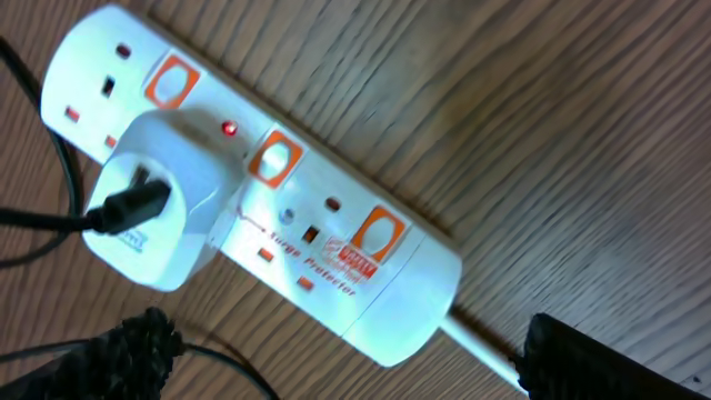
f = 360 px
Operator: How far is the white adapter near (167, 211) from where the picture was taken? Answer in centimetres.
Robot: 13 cm
Operator: Judge whether the small red light near (231, 129) lies more than 7 cm away from the camera. (Y/N)
Robot: Y
Operator: the depth at pixel (142, 57)? Answer in centimetres.
Robot: 15 cm
Operator: Please determine how far apart the small red light near (231, 129) and the white adapter near (167, 211) are. Answer in centimetres.
Robot: 4 cm
Operator: Where along the depth axis is pixel (153, 185), counting from the camera? Answer in centimetres.
Robot: 12 cm
